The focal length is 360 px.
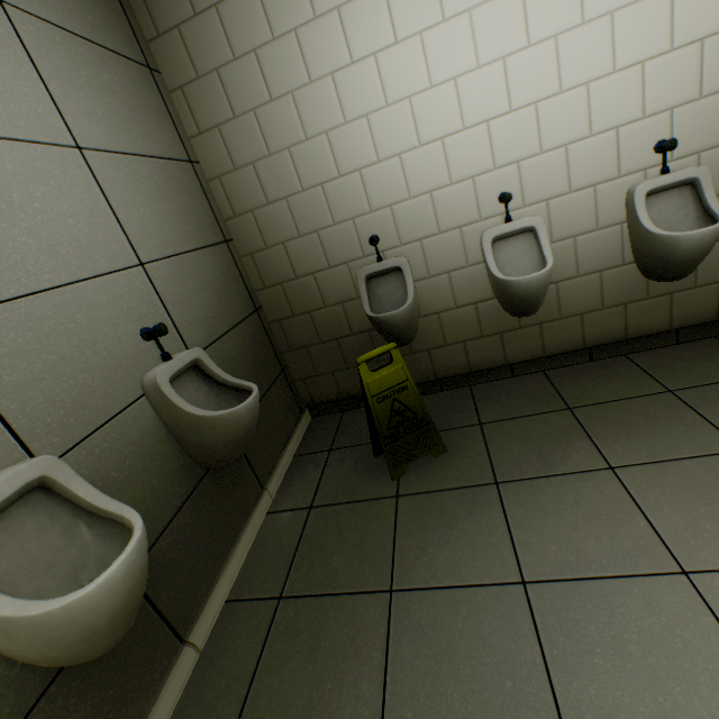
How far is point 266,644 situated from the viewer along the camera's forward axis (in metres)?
1.40

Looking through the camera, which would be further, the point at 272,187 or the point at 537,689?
the point at 272,187

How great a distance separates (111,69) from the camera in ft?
5.72

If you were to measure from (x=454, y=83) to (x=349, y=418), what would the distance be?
219 cm

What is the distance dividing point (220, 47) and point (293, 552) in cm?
275

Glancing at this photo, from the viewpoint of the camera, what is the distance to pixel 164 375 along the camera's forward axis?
1.51m

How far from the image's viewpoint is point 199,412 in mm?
1519

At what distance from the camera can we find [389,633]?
1.30m

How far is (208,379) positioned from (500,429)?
1.64 metres

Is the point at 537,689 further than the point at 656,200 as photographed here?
No

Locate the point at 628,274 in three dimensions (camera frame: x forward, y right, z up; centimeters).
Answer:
(220, 164, 52)

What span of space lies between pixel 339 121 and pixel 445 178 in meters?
0.69

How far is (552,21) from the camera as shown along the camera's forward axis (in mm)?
1775

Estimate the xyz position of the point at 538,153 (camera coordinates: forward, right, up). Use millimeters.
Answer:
(2006, 1000, 1150)

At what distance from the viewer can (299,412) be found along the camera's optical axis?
282 cm

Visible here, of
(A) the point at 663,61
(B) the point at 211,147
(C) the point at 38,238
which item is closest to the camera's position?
(C) the point at 38,238

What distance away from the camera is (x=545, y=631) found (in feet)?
3.79

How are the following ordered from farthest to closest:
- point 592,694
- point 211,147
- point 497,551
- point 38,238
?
point 211,147, point 497,551, point 38,238, point 592,694

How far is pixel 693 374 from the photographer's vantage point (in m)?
2.01

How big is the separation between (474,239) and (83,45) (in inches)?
84.9

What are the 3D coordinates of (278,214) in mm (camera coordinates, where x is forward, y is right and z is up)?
(2348, -532, 950)

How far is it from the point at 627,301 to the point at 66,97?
3.07 metres

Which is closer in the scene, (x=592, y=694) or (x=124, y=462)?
(x=592, y=694)
